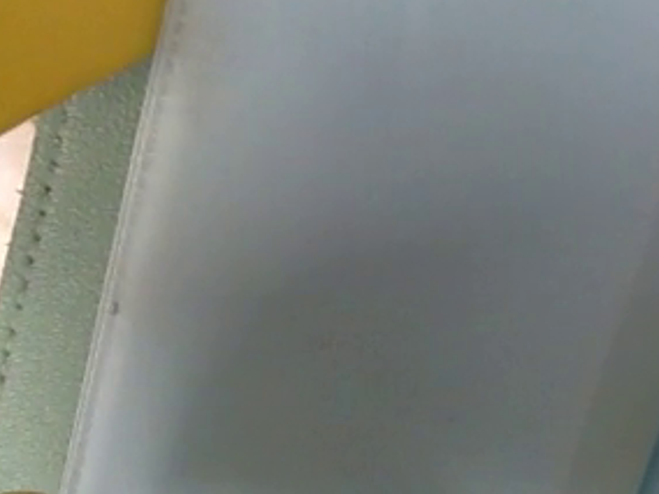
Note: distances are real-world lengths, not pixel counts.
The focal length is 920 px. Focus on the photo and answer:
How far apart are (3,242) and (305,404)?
0.219ft

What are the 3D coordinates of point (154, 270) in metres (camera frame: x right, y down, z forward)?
(-0.019, 0.002, 0.102)

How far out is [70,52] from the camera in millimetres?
86

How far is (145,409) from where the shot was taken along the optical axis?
105 mm

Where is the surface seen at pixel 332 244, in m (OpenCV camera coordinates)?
(0.000, 0.000, 0.096)

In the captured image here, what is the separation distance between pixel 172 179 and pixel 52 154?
24 mm

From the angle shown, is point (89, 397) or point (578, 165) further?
point (89, 397)

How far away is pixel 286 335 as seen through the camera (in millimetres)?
100

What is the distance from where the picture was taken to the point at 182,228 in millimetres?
99

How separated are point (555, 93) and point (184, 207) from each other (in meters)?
0.041

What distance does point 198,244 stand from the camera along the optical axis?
9.9 centimetres

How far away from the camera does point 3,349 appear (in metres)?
0.122

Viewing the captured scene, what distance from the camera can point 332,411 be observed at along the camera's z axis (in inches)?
3.95

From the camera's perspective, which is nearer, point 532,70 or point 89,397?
point 532,70

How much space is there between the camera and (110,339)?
10.6cm

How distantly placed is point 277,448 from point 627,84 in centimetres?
5.4

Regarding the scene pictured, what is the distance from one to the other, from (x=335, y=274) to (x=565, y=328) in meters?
0.024

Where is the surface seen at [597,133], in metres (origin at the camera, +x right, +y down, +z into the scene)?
(0.026, -0.011, 0.087)

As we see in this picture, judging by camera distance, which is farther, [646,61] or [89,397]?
[89,397]

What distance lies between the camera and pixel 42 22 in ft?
0.268
